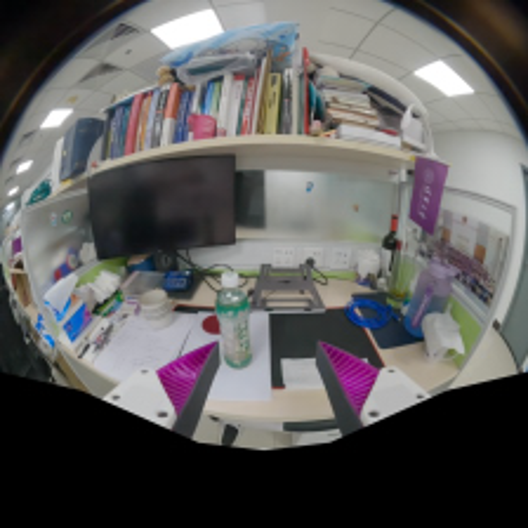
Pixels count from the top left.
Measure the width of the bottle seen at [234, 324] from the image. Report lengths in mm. 55 mm.
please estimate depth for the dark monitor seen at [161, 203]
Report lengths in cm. 61.1 cm.
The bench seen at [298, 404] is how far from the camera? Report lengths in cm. 32.1 cm.
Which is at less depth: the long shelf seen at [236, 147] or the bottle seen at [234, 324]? The bottle.
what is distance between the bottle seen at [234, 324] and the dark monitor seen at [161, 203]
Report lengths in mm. 495 mm.
